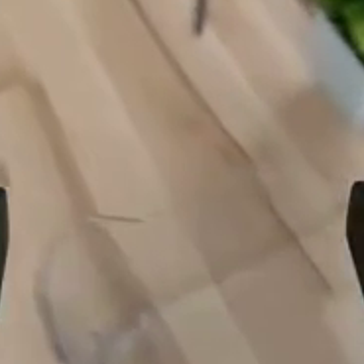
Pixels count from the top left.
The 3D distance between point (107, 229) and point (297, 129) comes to 14.1 cm.
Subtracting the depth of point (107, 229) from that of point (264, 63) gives 6.6 cm.
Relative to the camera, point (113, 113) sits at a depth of 43.0 cm.
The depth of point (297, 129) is 42.5 cm.
